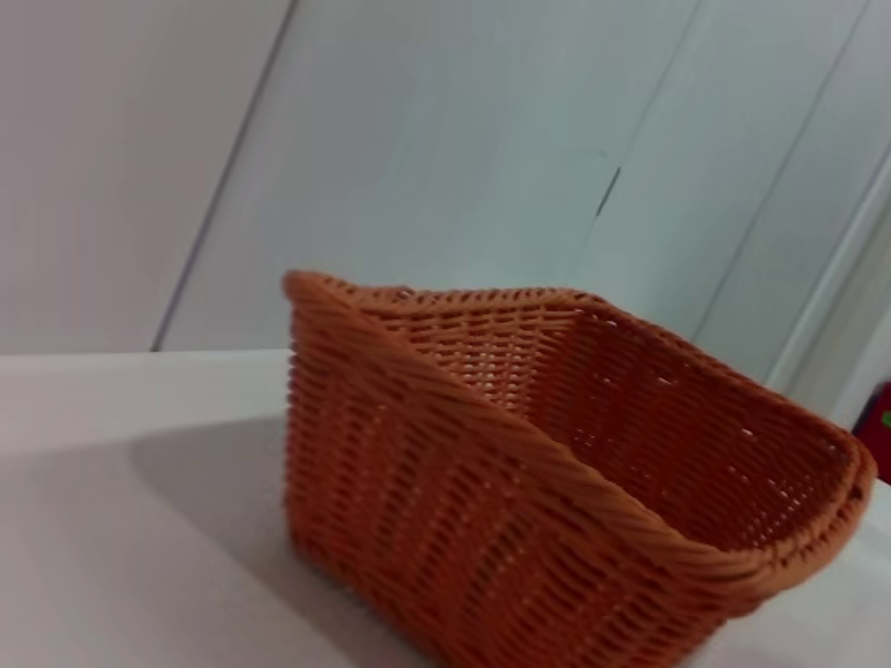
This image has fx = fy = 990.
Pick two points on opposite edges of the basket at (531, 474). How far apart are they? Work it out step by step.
Actual size ~ 23.3 cm
Edges: (288, 463), (865, 502)
Apparent size = sqrt((865 - 288)**2 + (502 - 463)**2) = 578 px
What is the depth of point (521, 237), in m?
0.68
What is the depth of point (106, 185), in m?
0.41
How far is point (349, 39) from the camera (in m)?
0.47
